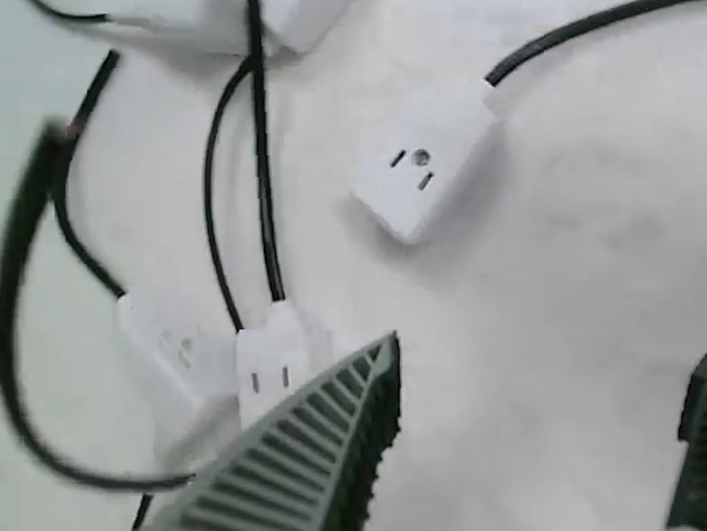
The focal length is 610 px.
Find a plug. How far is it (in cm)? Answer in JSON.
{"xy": [427, 153], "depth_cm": 19.5}
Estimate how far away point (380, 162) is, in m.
0.199
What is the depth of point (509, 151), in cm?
20.8
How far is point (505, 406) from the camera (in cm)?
20.4
